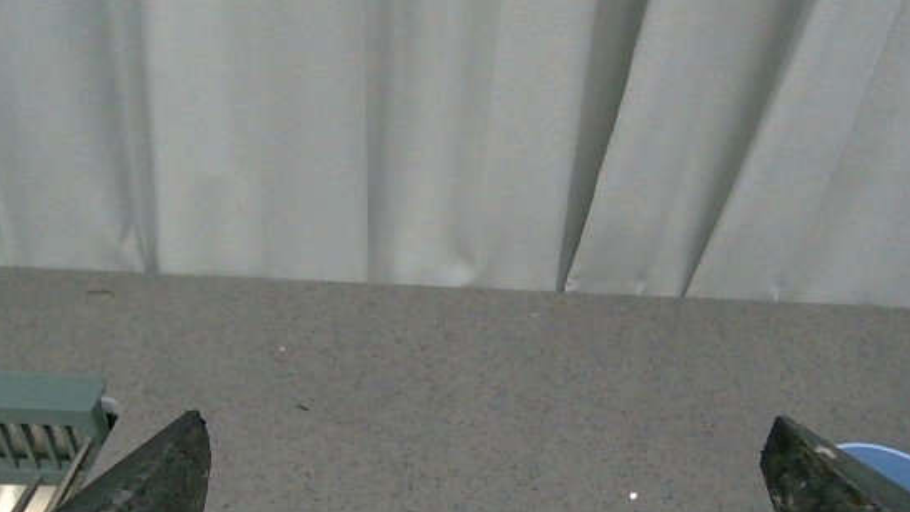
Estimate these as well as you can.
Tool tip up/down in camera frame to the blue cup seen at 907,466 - down
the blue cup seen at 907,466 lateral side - right
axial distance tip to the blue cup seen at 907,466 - 18 cm
